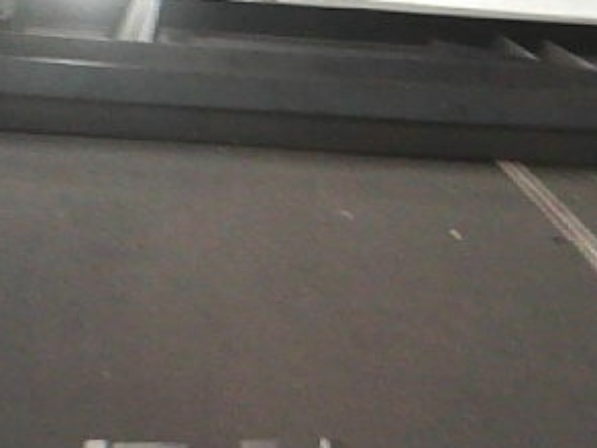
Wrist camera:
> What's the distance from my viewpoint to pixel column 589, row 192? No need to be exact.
roughly 98cm
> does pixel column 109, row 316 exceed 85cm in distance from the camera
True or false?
false
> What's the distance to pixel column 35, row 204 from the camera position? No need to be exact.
roughly 83cm
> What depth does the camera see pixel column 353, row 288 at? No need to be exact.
roughly 74cm
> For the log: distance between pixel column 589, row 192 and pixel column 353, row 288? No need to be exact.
roughly 35cm
